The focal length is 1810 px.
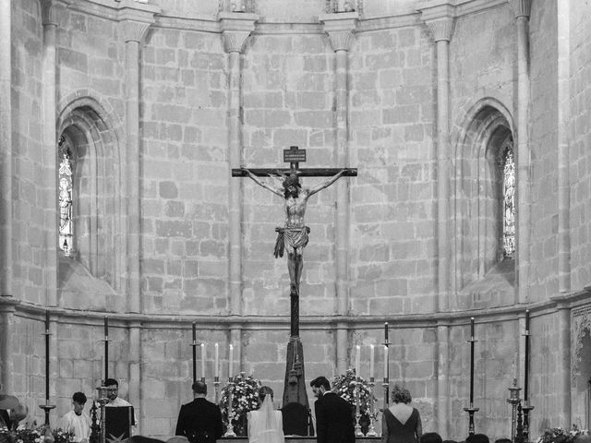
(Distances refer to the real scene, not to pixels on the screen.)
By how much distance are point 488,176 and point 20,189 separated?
8589mm

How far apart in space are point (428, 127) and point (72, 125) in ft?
21.2

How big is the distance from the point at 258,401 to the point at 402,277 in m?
7.51

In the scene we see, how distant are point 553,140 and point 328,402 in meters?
10.6

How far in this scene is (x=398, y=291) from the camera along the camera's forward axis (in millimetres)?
32969

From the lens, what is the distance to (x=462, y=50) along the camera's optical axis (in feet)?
108

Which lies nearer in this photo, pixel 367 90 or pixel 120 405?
pixel 120 405

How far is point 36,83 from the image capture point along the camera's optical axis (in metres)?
31.1

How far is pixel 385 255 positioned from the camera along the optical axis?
33.1m

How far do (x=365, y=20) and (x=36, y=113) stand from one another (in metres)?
6.53

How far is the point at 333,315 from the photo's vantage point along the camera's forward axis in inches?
1299

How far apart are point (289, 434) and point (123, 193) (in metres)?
8.99

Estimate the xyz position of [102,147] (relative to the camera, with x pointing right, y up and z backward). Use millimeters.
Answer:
(-3488, 1340, -32688)

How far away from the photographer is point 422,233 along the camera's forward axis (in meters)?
32.9

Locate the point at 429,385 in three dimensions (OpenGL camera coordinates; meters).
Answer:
(2.41, -2.94, -32.50)

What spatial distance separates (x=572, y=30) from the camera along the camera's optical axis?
29.8 m

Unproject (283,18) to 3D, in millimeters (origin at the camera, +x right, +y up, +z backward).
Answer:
(-215, 3773, -33750)

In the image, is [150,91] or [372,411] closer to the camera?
[372,411]

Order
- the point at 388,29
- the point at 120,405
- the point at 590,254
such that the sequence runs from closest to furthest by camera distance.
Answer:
the point at 120,405 < the point at 590,254 < the point at 388,29

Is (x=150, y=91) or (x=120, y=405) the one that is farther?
(x=150, y=91)

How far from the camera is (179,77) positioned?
1310 inches

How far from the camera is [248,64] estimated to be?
33.6m

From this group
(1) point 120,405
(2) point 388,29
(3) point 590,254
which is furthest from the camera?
(2) point 388,29
